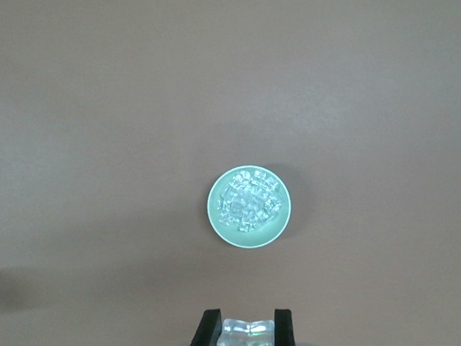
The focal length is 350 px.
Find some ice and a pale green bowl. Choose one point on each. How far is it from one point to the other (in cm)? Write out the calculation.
Ice: at (251, 201), depth ≈ 58.5 cm
Pale green bowl: at (259, 238), depth ≈ 58.7 cm
Difference across the image ≈ 6.2 cm
Depth difference = 58.7 - 58.5 = 0.2 cm
Straight-line distance = sqrt(difference across the image^2 + depth difference^2) = sqrt(6.2^2 + 0.2^2) = 6.2 cm
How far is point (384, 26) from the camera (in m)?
0.584
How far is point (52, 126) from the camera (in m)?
0.586
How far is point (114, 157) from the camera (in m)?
0.597
